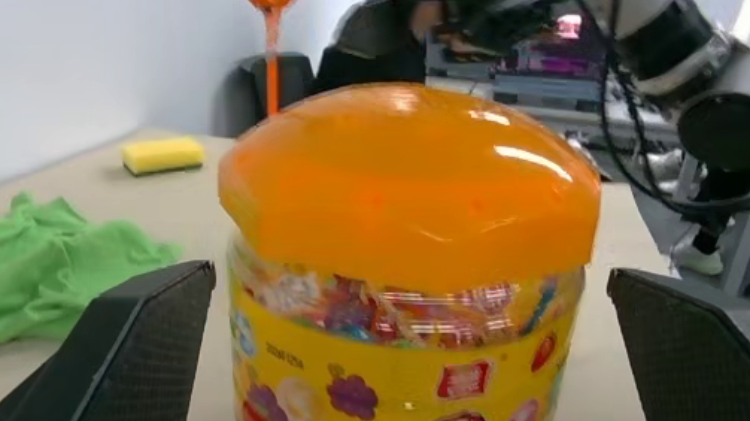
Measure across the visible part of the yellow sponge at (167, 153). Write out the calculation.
True span ≈ 10.2 cm
Edges: (123, 160), (203, 149)
Span in the image = √((203 - 123)² + (160 - 149)²) = 81 px
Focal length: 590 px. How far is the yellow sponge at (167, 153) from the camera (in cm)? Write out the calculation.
Distance from the camera = focal length · true span / span in the image = 590 · 10.2 / 81 = 74.3 cm
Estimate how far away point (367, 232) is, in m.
0.166
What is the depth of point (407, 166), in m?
0.168
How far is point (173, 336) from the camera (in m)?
0.082
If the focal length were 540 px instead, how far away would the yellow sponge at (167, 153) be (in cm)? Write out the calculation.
Distance from the camera = focal length · true span / span in the image = 540 · 10.2 / 81 = 68.0 cm
